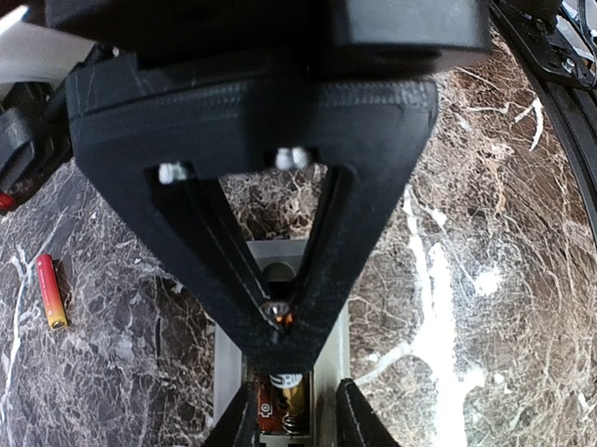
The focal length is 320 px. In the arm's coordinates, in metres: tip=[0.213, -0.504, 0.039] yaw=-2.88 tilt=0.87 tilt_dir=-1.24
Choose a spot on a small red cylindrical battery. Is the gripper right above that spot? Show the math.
Small red cylindrical battery: at (50, 292)
Going straight down, the gripper lands at: (298, 394)
Gap right in the image ≈ -0.128 m
Gap up in the image ≈ 0.034 m
Image right, in the arm's axes = (cos(yaw), sin(yaw)) = (cos(-2.88), sin(-2.88)) = (-0.966, -0.259)
Image up, in the arm's axes = (-sin(yaw), cos(yaw)) = (0.259, -0.966)
Move = gap right × image right + gap up × image up = -0.128 × (-0.966, -0.259) + 0.034 × (0.259, -0.966) = (0.132, 0.000) m
Target = tip + move = (0.213, -0.504) + (0.132, 0.000) = (0.345, -0.504) m
Length of the move = √(0.132² + 0.000²) = 0.132 m
Lined up (within 0.02 m)? 0.132 ≥ 0.02, so no
